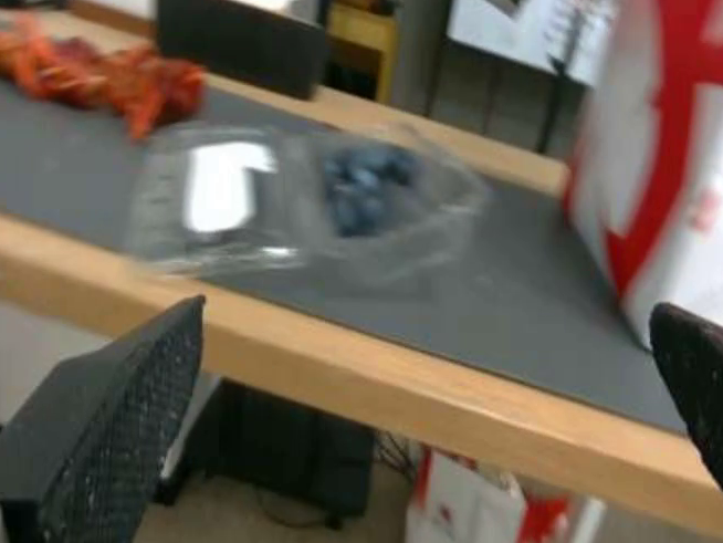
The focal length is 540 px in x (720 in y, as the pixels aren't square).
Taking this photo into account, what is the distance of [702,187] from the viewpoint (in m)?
0.33

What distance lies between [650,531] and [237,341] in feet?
5.09

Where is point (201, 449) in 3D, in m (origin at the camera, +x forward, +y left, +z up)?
(1.249, 0.369, -0.310)

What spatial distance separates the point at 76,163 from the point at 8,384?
39.17 inches

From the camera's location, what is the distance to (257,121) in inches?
23.66

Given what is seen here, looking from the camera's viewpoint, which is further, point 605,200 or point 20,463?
point 605,200

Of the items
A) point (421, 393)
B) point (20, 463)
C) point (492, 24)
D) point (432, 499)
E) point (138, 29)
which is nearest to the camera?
point (20, 463)

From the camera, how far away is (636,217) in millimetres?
391

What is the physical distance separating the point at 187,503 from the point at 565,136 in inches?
86.82

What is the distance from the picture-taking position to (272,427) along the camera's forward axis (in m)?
1.34

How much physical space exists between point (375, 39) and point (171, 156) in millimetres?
2093

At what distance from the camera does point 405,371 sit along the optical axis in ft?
0.91

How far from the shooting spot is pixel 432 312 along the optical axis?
1.093ft

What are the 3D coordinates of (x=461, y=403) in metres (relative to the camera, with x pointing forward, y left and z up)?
(0.265, -0.050, -0.049)

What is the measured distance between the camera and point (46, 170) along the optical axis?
365mm

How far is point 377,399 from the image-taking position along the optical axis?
0.27 meters

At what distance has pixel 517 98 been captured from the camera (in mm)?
2699

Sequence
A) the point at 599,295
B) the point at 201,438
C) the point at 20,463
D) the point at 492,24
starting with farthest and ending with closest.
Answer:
the point at 492,24, the point at 201,438, the point at 599,295, the point at 20,463

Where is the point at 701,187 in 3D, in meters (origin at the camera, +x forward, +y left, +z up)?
(0.325, -0.211, 0.039)

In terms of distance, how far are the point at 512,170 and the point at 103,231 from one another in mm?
542

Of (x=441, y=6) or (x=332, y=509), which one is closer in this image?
(x=332, y=509)

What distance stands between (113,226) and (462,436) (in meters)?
0.22
